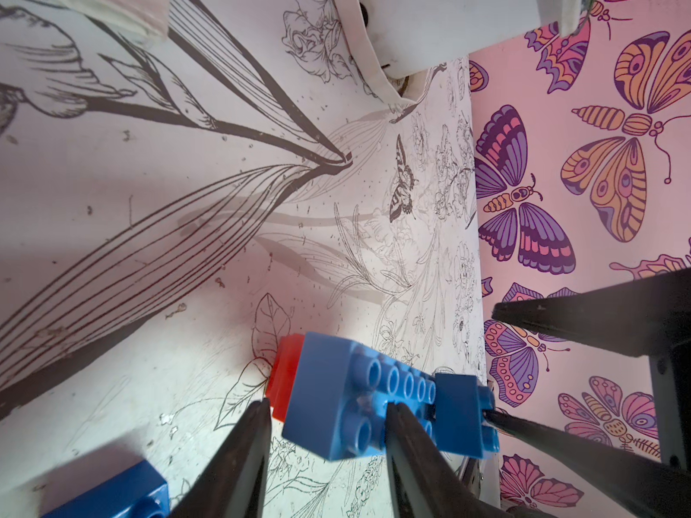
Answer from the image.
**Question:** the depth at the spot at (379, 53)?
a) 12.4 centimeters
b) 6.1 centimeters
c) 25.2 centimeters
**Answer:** c) 25.2 centimeters

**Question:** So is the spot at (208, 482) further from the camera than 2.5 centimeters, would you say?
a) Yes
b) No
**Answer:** a) Yes

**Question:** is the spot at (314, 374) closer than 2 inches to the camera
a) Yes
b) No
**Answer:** b) No

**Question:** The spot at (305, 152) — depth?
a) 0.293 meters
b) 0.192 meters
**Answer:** b) 0.192 meters

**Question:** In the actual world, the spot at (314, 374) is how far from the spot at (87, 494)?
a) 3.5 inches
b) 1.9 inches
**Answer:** a) 3.5 inches

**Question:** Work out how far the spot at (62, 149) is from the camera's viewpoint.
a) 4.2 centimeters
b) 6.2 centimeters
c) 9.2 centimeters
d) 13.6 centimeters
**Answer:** c) 9.2 centimeters

